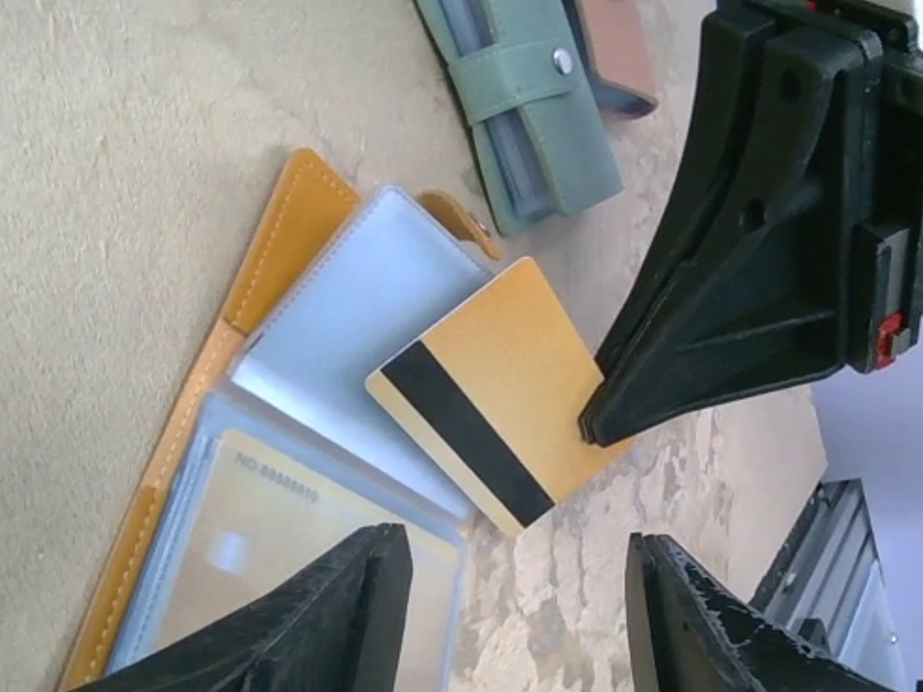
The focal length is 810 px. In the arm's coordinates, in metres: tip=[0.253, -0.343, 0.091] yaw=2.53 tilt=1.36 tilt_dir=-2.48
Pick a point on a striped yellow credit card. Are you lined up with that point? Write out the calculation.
Striped yellow credit card: at (488, 385)
Spot straight below the gripper: (244, 585)
Offset right in the picture: about 0.041 m
Offset up in the picture: about 0.057 m
Picture right, in the arm's axes = (cos(yaw), sin(yaw)) = (cos(2.53), sin(2.53)) = (-0.819, 0.574)
Picture up, in the arm's axes = (-sin(yaw), cos(yaw)) = (-0.574, -0.819)
Move = offset right * picture right + offset up * picture up = 0.041 * (-0.819, 0.574) + 0.057 * (-0.574, -0.819) = (-0.066, -0.023) m
Goal = tip + move = (0.253, -0.343) + (-0.066, -0.023) = (0.187, -0.366) m
Length of the move = sqrt((-0.066)^2 + (-0.023)^2) = 0.070 m
Lined up (within 0.02 m)? 0.070 >= 0.02, so no
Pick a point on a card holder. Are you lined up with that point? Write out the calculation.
Card holder: at (488, 0)
Spot straight below the gripper: (244, 585)
Offset right in the picture: about 0.037 m
Offset up in the picture: about 0.198 m
Picture right, in the arm's axes = (cos(yaw), sin(yaw)) = (cos(2.53), sin(2.53)) = (-0.819, 0.574)
Picture up, in the arm's axes = (-sin(yaw), cos(yaw)) = (-0.574, -0.819)
Move = offset right * picture right + offset up * picture up = 0.037 * (-0.819, 0.574) + 0.198 * (-0.574, -0.819) = (-0.144, -0.141) m
Goal = tip + move = (0.253, -0.343) + (-0.144, -0.141) = (0.109, -0.484) m
Length of the move = sqrt((-0.144)^2 + (-0.141)^2) = 0.202 m
Lined up (within 0.02 m)? 0.202 >= 0.02, so no
